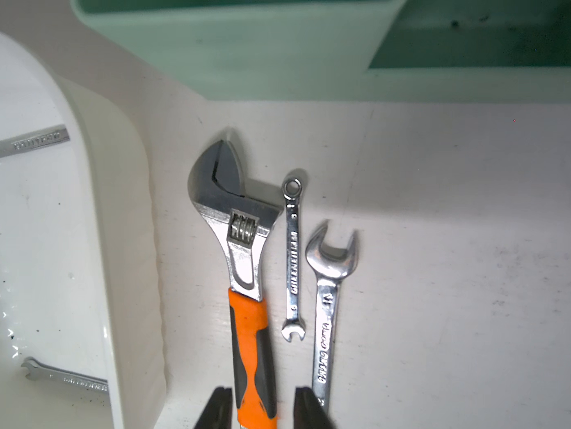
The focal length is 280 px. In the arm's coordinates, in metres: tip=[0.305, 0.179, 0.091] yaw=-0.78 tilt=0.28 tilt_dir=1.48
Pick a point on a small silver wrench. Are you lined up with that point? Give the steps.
Small silver wrench: at (292, 185)
Where the gripper would land: (279, 297)
Error right in the image ≈ 0.005 m
Error up in the image ≈ 0.064 m
Image right, in the arm's axes = (cos(yaw), sin(yaw)) = (cos(-0.78), sin(-0.78)) = (0.711, -0.703)
Image up, in the arm's axes = (-sin(yaw), cos(yaw)) = (0.703, 0.711)
Move = error right × image right + error up × image up = 0.005 × (0.711, -0.703) + 0.064 × (0.703, 0.711) = (0.049, 0.042) m
Target = tip + move = (0.305, 0.179) + (0.049, 0.042) = (0.354, 0.221) m
Distance to move = √(0.049² + 0.042²) = 0.065 m
Lined up (within 0.02 m)? 0.065 ≥ 0.02, so no
